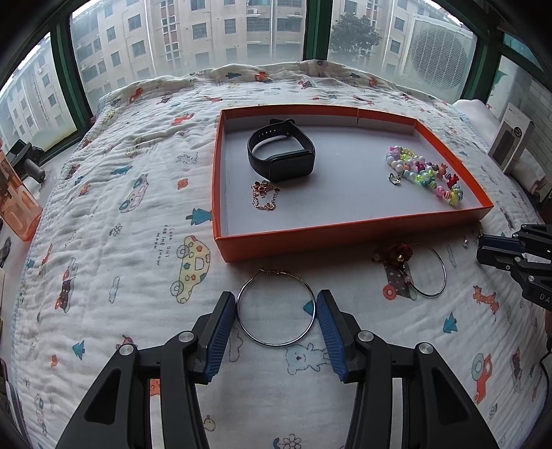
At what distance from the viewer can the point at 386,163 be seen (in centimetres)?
21.1

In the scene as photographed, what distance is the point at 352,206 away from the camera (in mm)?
172

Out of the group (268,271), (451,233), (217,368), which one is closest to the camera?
(217,368)

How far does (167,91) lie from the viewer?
0.318 m

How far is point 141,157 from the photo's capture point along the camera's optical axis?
217 millimetres

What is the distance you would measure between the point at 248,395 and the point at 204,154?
22.4 cm

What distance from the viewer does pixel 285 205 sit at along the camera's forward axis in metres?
0.170

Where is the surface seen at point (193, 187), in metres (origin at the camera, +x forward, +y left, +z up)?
(0.183, 0.078, 0.049)

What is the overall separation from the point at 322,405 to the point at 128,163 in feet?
1.035

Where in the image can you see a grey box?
(510,142)

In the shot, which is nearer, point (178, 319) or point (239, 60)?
point (178, 319)

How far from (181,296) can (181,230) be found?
55mm

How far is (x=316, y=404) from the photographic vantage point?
9.3 centimetres

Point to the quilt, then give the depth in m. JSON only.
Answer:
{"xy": [120, 276], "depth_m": 0.132}

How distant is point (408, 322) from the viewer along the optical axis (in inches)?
4.64

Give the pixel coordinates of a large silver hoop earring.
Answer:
[257, 340]

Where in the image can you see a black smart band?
(281, 155)

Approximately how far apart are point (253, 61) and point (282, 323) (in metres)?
0.517

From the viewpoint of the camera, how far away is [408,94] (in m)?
0.401

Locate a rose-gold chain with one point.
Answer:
(264,197)

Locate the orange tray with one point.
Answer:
[220, 193]

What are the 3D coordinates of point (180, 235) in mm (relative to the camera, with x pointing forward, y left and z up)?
(154, 75, 4)

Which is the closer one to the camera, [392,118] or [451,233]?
[451,233]
